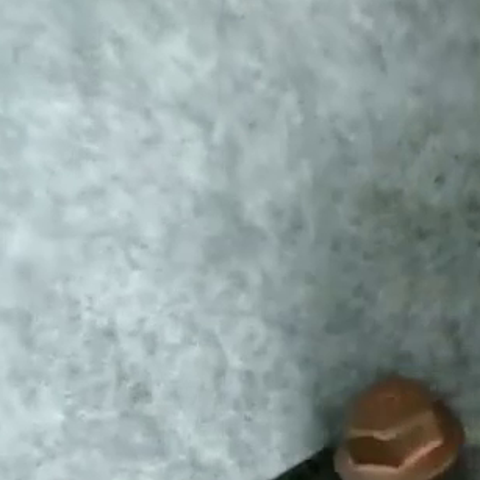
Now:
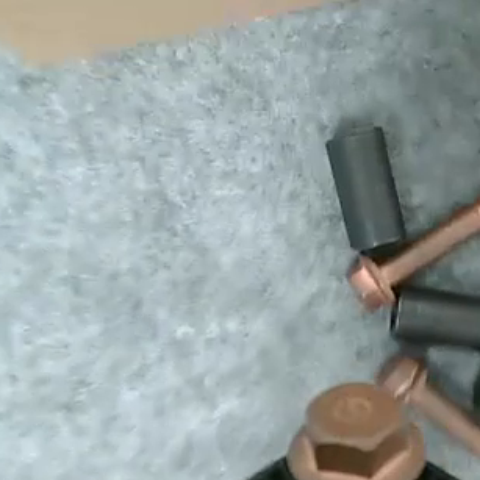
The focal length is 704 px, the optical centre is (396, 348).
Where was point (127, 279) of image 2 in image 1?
[128, 343]
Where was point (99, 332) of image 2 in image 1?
[58, 418]
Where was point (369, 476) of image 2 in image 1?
moved
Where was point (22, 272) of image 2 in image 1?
out of view
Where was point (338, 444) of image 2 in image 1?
moved
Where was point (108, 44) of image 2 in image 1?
out of view
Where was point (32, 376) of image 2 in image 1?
out of view
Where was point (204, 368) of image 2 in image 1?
out of view
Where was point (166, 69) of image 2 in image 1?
out of view
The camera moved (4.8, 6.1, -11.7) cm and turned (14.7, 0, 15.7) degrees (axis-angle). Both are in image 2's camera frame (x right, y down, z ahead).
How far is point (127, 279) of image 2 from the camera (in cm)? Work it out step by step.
In image 1: (128, 343)
Lens distortion: small
Corrected for the turn = (128, 343) rotated by (-14.7, 0, -15.7) degrees = (150, 603)
Shift in y = 603 - 279 = 324 px
Pixels from centre = 603 - 348 = 255 px
Depth = (focal length * move down - pixels from centre * move ahead) / shift = (704 * 6.1 - 255 * (-11.7)) / 324 = (4294.4 - (-2983.5)) / 324 = 7277.9 / 324 = 22.5 cm
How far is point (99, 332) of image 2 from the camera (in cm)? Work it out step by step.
In image 1: (58, 418)
Lens distortion: small
Corrected for the turn = (58, 418) rotated by (-14.7, 0, -15.7) degrees = (91, 707)
Shift in y = 707 - 332 = 375 px
Pixels from centre = 707 - 348 = 359 px
Depth = (focal length * move down - pixels from centre * move ahead) / shift = (704 * 6.1 - 359 * (-11.7)) / 375 = (4294.4 - (-4200.3)) / 375 = 8494.7 / 375 = 22.7 cm
